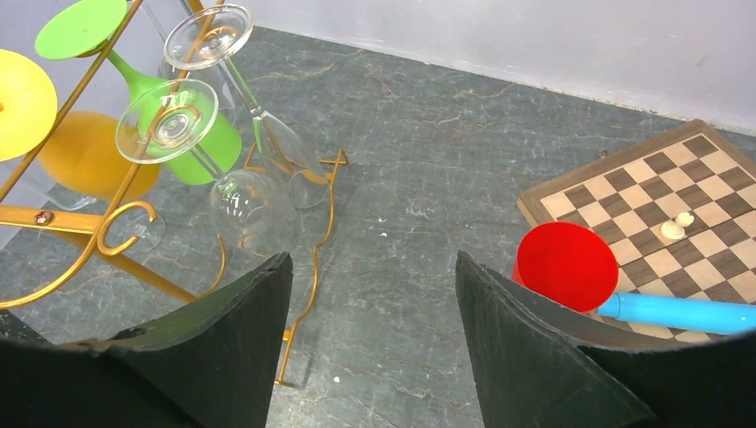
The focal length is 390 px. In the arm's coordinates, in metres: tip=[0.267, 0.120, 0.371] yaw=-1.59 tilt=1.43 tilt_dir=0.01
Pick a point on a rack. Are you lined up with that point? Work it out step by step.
Rack: at (54, 220)
Going straight down, the gripper lands at: (421, 385)
Gap right in the image ≈ -0.196 m
Gap up in the image ≈ 0.050 m
Image right, in the arm's axes = (cos(yaw), sin(yaw)) = (cos(-1.59), sin(-1.59)) = (-0.019, -1.000)
Image up, in the arm's axes = (-sin(yaw), cos(yaw)) = (1.000, -0.019)
Move = gap right × image right + gap up × image up = -0.196 × (-0.019, -1.000) + 0.050 × (1.000, -0.019) = (0.054, 0.195) m
New position = tip + move = (0.267, 0.120) + (0.054, 0.195) = (0.321, 0.315) m
Length of the move = √(0.054² + 0.195²) = 0.202 m
Lined up (within 0.02 m)? 0.202 ≥ 0.02, so no
